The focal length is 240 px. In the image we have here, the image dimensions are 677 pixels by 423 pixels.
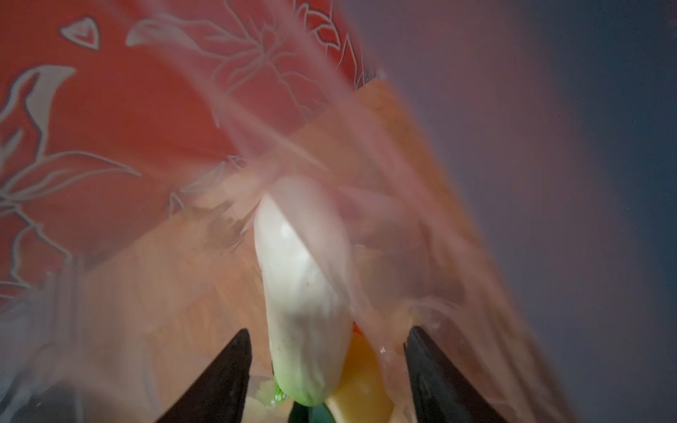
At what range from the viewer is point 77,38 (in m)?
0.31

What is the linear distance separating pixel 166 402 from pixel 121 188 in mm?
345

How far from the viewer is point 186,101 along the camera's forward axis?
1.394 ft

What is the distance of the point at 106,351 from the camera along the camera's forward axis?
0.32 m

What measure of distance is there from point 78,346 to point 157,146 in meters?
0.31

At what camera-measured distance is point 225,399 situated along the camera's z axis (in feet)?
0.23

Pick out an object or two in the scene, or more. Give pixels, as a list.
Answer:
- zip-top bag (384, 238)
- white-green leafy vegetable (304, 293)

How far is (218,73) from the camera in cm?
43.1

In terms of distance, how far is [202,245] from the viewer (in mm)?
398

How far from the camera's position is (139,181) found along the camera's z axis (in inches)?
17.47

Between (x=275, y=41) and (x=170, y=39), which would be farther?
(x=275, y=41)

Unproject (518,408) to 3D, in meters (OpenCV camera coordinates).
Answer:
(0.170, 0.174, 0.215)

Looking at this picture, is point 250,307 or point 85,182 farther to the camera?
point 85,182

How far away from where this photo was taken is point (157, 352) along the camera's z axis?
0.31 metres

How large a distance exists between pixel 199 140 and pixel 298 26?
0.952 ft

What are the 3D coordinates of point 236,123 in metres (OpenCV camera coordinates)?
(-0.198, -0.158, 0.500)

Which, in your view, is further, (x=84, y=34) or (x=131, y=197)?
(x=131, y=197)

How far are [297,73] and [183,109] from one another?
240 mm
